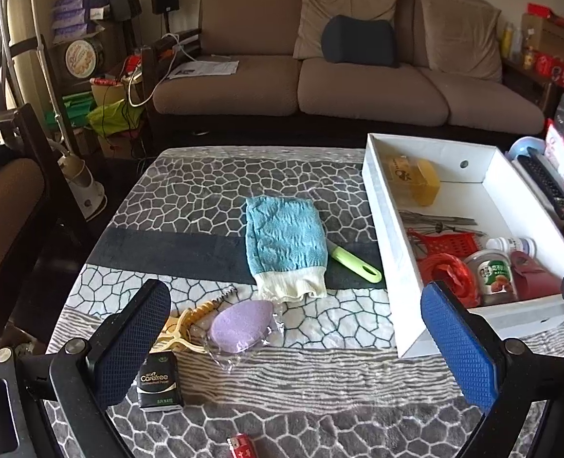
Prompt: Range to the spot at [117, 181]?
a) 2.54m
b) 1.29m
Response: b) 1.29m

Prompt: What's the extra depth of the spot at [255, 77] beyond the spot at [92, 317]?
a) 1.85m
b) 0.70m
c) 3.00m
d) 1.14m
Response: b) 0.70m

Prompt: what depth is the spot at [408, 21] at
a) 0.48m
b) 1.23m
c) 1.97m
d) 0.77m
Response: b) 1.23m

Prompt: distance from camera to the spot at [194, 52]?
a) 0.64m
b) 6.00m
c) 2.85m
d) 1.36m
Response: d) 1.36m

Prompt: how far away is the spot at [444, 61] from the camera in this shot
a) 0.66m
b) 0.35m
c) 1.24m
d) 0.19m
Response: c) 1.24m

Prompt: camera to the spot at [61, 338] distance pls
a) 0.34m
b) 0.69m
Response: a) 0.34m

